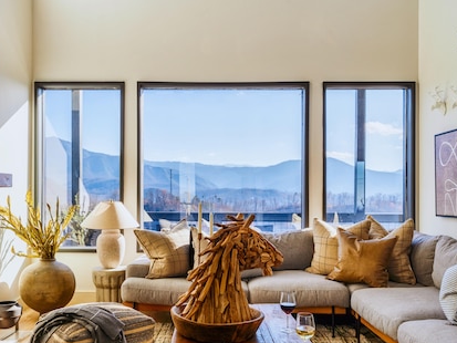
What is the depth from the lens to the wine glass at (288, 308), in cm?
210.4
